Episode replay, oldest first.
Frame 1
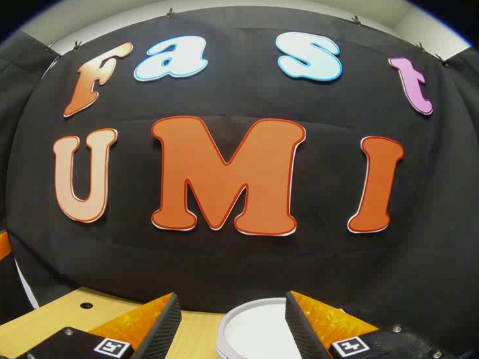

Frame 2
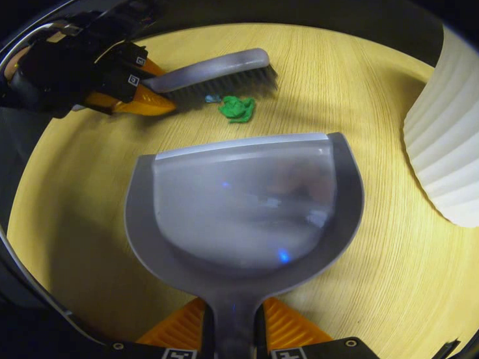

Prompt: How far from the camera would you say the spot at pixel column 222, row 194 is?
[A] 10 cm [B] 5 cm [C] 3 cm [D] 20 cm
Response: [D] 20 cm

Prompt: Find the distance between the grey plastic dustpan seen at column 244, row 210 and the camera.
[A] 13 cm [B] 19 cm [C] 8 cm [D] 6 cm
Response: [B] 19 cm

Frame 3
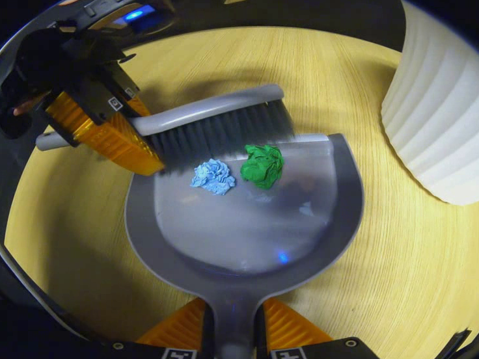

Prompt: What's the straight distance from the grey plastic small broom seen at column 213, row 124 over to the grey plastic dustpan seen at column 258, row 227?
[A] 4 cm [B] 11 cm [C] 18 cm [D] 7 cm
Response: [B] 11 cm

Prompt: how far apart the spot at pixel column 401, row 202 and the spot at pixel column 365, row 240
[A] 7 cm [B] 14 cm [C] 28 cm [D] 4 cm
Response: [A] 7 cm

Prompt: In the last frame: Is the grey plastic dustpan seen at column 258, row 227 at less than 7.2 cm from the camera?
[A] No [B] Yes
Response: [A] No

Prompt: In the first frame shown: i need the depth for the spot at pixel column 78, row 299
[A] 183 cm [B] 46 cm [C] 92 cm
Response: [B] 46 cm

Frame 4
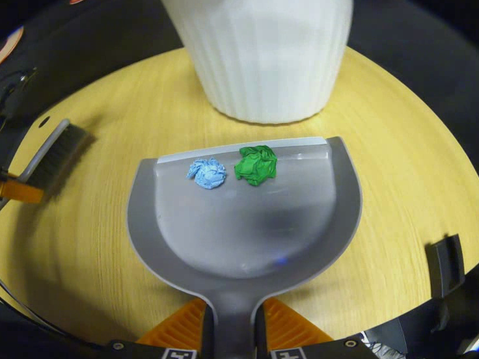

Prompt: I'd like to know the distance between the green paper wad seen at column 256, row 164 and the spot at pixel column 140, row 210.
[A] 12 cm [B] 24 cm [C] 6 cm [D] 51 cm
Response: [A] 12 cm

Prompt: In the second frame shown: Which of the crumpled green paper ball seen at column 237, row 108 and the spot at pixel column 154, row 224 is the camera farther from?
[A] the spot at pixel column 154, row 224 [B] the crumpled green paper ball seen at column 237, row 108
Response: [B] the crumpled green paper ball seen at column 237, row 108

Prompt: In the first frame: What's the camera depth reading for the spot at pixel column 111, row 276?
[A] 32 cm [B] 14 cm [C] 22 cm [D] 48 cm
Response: [D] 48 cm

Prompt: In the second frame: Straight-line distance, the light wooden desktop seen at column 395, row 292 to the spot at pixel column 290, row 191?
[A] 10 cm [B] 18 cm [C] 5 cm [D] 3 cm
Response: [B] 18 cm

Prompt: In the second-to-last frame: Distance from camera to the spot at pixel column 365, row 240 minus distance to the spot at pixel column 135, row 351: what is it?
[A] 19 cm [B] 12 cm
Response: [B] 12 cm

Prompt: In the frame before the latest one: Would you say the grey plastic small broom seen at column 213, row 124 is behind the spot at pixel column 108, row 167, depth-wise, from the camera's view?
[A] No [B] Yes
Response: [A] No

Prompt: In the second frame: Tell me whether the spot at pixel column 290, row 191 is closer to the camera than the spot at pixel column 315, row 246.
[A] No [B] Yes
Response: [A] No

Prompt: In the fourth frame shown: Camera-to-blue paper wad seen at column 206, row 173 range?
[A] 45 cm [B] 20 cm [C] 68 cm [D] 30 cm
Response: [B] 20 cm

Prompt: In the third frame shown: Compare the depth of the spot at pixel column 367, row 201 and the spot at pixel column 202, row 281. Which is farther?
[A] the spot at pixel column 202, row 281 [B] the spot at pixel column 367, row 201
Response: [B] the spot at pixel column 367, row 201

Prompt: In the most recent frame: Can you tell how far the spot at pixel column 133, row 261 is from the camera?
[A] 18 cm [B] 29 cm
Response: [A] 18 cm

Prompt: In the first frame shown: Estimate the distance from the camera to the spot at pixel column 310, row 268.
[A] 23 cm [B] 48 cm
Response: [B] 48 cm

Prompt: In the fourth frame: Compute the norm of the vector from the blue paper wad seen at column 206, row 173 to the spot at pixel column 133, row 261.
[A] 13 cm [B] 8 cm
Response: [A] 13 cm

